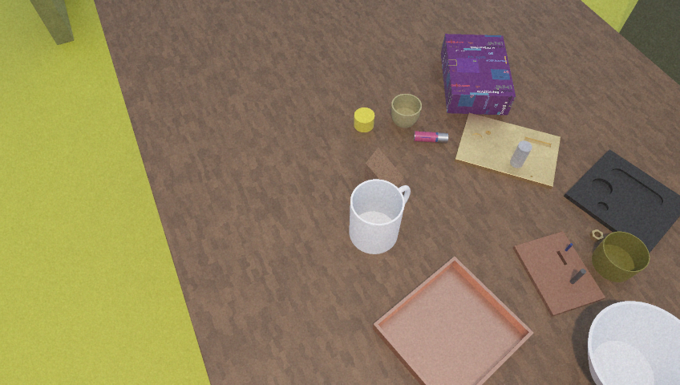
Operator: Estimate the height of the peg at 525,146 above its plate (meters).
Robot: 0.05
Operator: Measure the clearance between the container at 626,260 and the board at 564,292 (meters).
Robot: 0.02
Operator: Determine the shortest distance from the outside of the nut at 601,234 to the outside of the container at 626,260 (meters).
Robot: 0.01
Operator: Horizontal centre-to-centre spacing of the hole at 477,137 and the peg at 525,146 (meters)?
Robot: 0.10
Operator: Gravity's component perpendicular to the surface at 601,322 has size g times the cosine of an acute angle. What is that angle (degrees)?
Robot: 67
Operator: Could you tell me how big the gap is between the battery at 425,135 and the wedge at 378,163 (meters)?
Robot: 0.09
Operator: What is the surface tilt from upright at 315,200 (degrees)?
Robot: 90
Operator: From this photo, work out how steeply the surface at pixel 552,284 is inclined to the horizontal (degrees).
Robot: 0
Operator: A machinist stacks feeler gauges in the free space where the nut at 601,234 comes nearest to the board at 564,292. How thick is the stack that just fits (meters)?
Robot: 0.05
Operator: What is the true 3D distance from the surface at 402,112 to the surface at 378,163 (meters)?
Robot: 0.17
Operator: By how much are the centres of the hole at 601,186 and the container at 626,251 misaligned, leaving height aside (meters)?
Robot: 0.16
